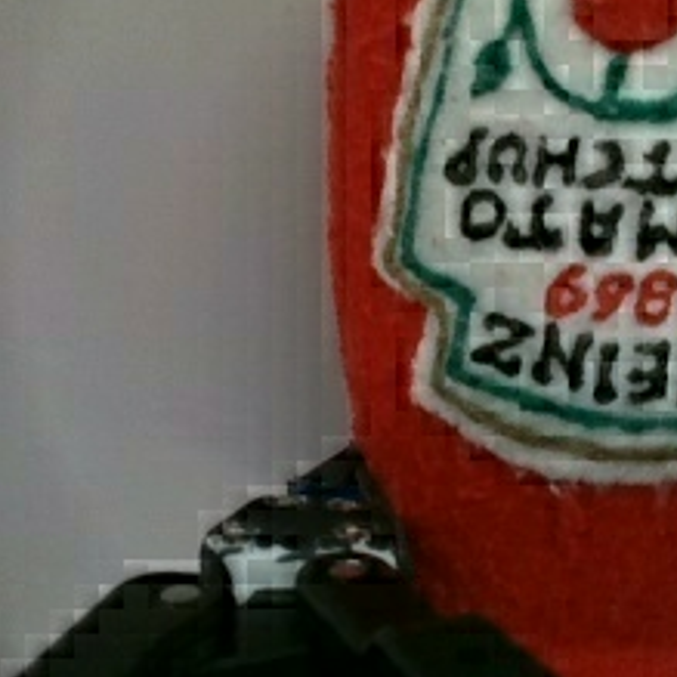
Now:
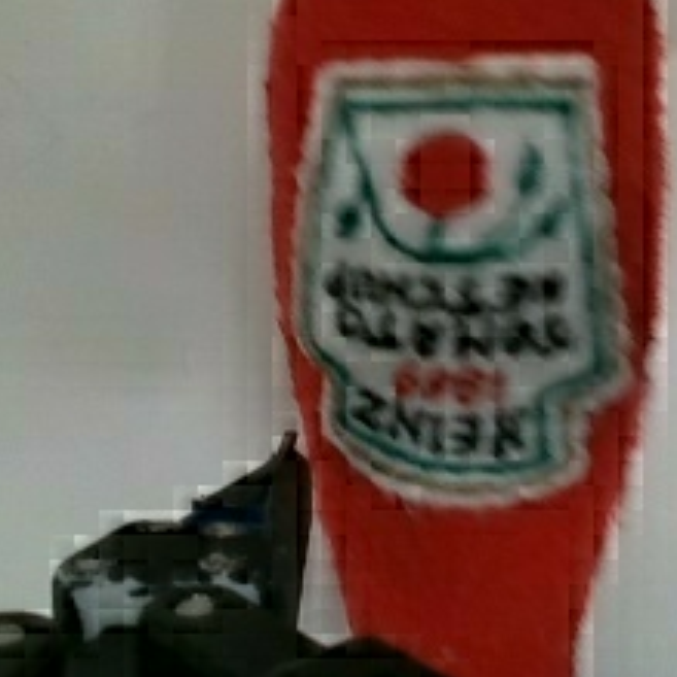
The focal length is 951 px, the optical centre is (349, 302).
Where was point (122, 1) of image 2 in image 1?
out of view
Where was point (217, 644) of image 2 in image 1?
on the gripper
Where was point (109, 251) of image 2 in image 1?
out of view
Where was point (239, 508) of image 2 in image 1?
on the gripper
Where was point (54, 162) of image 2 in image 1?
out of view
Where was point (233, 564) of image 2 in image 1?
on the gripper
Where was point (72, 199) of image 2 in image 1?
out of view
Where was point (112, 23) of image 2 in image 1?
out of view
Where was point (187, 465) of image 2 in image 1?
out of view
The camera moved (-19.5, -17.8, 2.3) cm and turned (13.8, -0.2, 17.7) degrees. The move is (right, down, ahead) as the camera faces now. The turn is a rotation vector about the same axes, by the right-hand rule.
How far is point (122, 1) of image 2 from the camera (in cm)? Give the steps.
Match in image 1: out of view, so can't triangulate
Depth by eye ≈ 20.5 cm
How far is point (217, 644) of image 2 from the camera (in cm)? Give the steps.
Match in image 1: it moves with the camera, so can't triangulate
Depth by eye ≈ 9.3 cm
